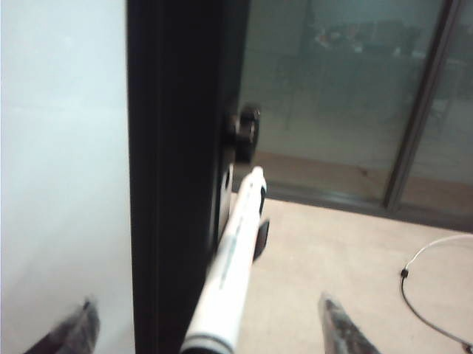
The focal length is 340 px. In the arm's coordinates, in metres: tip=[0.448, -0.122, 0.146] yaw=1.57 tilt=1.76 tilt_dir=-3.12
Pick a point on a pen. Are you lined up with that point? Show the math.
Pen: at (233, 266)
Going straight down, the gripper lands at: (208, 316)
Error right in the image ≈ 0.006 m
Error up in the image ≈ 0.023 m
Image right, in the arm's axes = (cos(yaw), sin(yaw)) = (cos(1.57), sin(1.57)) = (0.001, 1.000)
Image up, in the arm's axes = (-sin(yaw), cos(yaw)) = (-1.000, 0.001)
Move = error right × image right + error up × image up = 0.006 × (0.001, 1.000) + 0.023 × (-1.000, 0.001) = (-0.023, 0.006) m
Goal = tip + move = (0.448, -0.122) + (-0.023, 0.006) = (0.425, -0.116) m
Distance to move = √((-0.023)² + 0.006²) = 0.024 m
Lined up (within 0.02 m)? 0.024 ≥ 0.02, so no
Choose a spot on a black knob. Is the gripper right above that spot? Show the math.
Black knob: at (244, 133)
Going straight down, the gripper lands at: (208, 316)
Error right in the image ≈ 0.004 m
Error up in the image ≈ 0.037 m
Image right, in the arm's axes = (cos(yaw), sin(yaw)) = (cos(1.57), sin(1.57)) = (0.001, 1.000)
Image up, in the arm's axes = (-sin(yaw), cos(yaw)) = (-1.000, 0.001)
Move = error right × image right + error up × image up = 0.004 × (0.001, 1.000) + 0.037 × (-1.000, 0.001) = (-0.037, 0.004) m
Goal = tip + move = (0.448, -0.122) + (-0.037, 0.004) = (0.411, -0.118) m
Distance to move = √((-0.037)² + 0.004²) = 0.037 m
Lined up (within 0.02 m)? 0.037 ≥ 0.02, so no
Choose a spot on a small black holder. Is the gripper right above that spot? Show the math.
Small black holder: at (260, 237)
Going straight down, the gripper lands at: (208, 316)
Error right in the image ≈ 0.018 m
Error up in the image ≈ 0.054 m
Image right, in the arm's axes = (cos(yaw), sin(yaw)) = (cos(1.57), sin(1.57)) = (0.001, 1.000)
Image up, in the arm's axes = (-sin(yaw), cos(yaw)) = (-1.000, 0.001)
Move = error right × image right + error up × image up = 0.018 × (0.001, 1.000) + 0.054 × (-1.000, 0.001) = (-0.054, 0.018) m
Goal = tip + move = (0.448, -0.122) + (-0.054, 0.018) = (0.394, -0.104) m
Distance to move = √((-0.054)² + 0.018²) = 0.057 m
Lined up (within 0.02 m)? 0.057 ≥ 0.02, so no
